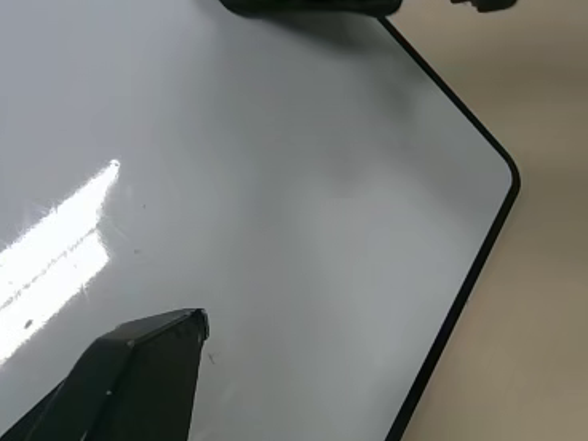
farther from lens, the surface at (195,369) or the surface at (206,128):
the surface at (206,128)
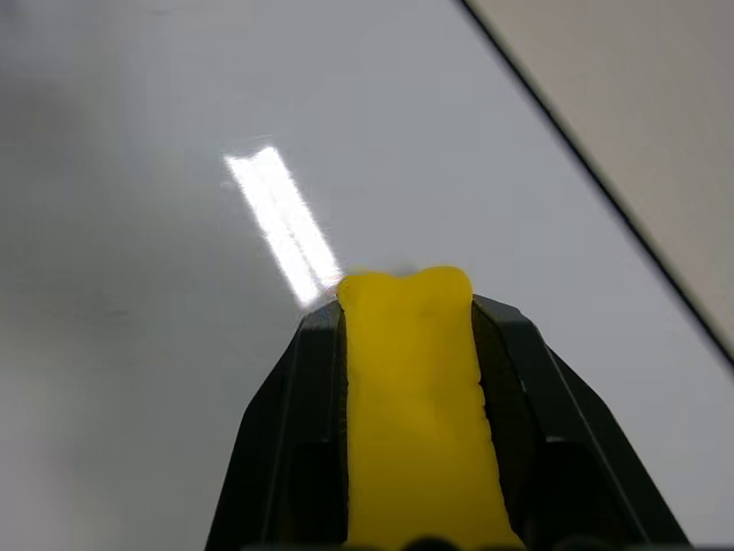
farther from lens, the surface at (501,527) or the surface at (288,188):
the surface at (288,188)
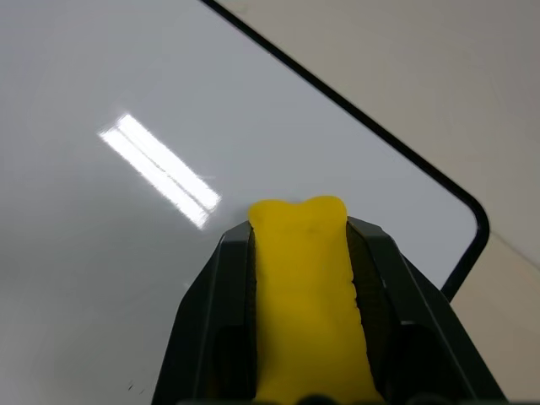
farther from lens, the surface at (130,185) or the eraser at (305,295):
the surface at (130,185)
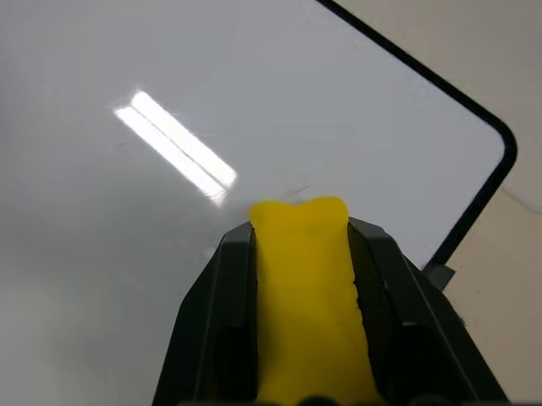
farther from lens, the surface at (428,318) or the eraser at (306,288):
the eraser at (306,288)
